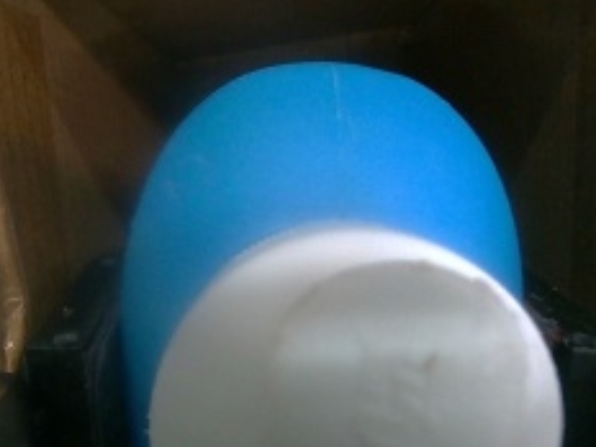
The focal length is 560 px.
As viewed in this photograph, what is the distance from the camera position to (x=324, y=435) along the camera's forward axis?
0.178ft

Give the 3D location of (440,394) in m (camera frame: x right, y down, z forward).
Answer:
(0.014, 0.017, 0.055)

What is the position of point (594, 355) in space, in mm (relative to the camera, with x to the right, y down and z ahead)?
(36, 16, 72)

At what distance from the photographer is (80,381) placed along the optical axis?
0.07m

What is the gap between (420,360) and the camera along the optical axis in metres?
0.06

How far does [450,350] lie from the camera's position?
0.06 m

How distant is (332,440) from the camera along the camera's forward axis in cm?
5.4

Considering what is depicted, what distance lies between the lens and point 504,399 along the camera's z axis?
0.06 m

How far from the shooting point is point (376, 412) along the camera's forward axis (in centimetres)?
5.5

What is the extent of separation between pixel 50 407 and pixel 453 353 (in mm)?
50

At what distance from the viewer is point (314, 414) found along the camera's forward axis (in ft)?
0.18

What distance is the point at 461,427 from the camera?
2.19 inches

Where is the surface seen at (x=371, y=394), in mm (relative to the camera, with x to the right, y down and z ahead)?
(7, 17, 54)
